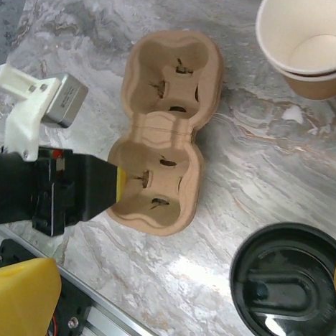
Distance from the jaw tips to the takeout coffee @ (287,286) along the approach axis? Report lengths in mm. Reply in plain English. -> The forward distance from the fingertips along the tool axis to the takeout coffee @ (287,286) is 62 mm.
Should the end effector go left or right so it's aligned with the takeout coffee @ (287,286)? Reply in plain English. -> With the gripper as reference, the takeout coffee @ (287,286) sits to the right.
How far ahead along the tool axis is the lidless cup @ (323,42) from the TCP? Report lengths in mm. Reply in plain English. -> Along the gripper's pointing direction, the lidless cup @ (323,42) lies ahead of the fingertips by 229 mm.
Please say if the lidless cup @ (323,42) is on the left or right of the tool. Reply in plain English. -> To line up with the lidless cup @ (323,42), the gripper must shift right.
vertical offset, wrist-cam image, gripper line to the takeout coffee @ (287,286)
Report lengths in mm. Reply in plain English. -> According to the wrist camera, the takeout coffee @ (287,286) sits relative to the claw's center line at 79 mm down.
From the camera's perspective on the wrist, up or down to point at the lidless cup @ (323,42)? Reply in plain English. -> To be aimed dead at the lidless cup @ (323,42), I should move in my camera view up.
